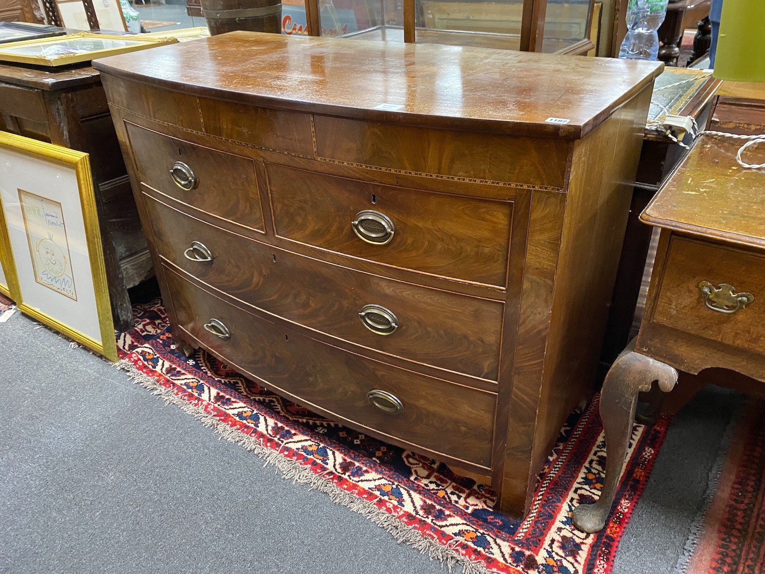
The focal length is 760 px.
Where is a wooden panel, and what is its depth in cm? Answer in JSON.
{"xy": [395, 81], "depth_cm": 141.5}
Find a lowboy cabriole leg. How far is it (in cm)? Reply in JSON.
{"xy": [620, 423], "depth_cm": 141.7}
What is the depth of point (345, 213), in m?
1.395
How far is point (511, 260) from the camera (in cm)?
127.3
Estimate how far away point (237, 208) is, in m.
1.567
